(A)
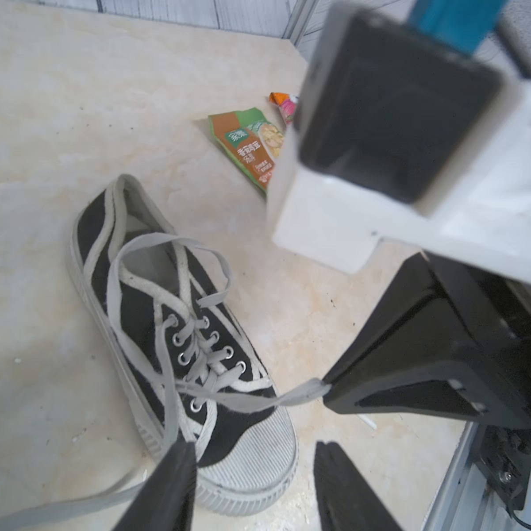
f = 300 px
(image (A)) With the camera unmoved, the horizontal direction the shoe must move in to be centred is right.
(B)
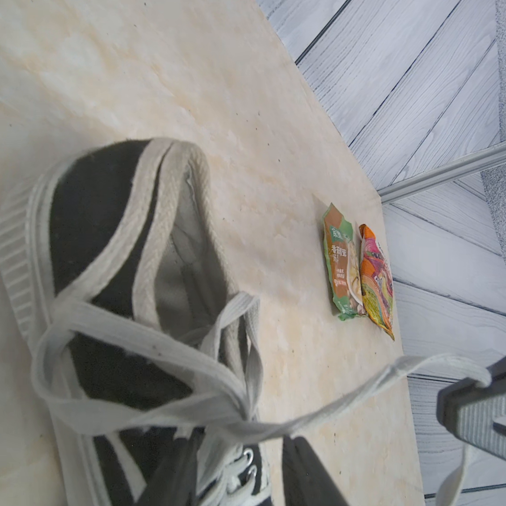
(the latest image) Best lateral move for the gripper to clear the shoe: right.
